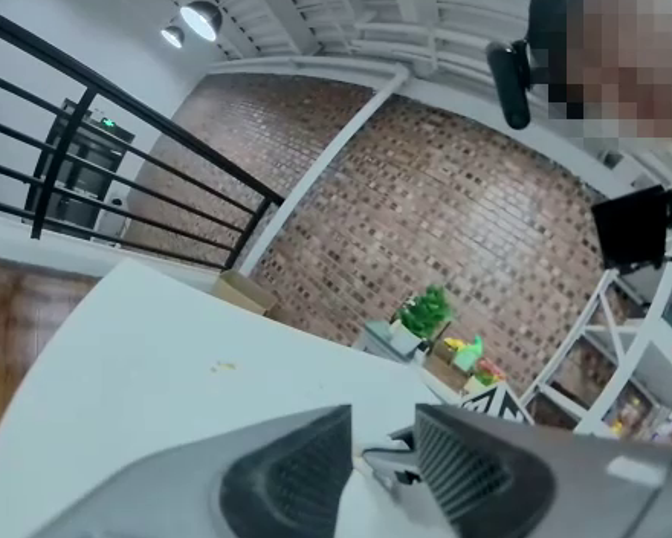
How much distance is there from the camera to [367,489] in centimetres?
19.6

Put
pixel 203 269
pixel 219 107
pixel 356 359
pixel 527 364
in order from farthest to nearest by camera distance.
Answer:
pixel 219 107
pixel 203 269
pixel 527 364
pixel 356 359

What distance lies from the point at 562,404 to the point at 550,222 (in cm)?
106.3

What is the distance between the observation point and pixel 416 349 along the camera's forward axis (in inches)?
38.81

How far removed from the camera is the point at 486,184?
1280mm

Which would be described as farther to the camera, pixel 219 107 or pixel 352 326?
pixel 219 107

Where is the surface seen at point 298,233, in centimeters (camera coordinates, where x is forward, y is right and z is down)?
(183.9, -29.7, -28.5)

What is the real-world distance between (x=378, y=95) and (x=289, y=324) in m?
1.931

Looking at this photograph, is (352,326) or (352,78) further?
(352,78)

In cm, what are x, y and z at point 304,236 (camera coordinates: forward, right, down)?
(180.6, -24.4, -25.6)

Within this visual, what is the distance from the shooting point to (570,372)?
822mm

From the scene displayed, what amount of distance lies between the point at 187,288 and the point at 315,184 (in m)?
1.688

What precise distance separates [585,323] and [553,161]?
1.104 metres

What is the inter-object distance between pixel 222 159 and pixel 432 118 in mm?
1536

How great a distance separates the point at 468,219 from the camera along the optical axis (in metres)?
1.295

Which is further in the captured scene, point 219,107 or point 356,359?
point 219,107

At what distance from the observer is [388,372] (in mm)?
565

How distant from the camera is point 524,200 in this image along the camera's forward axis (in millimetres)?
1150

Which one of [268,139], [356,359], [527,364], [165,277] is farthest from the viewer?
[268,139]

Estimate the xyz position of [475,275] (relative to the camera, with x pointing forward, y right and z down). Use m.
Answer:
(1.211, 0.825, 0.030)

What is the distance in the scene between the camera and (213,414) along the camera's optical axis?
0.642 ft

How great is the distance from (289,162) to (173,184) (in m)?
2.370

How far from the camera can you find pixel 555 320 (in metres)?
0.937
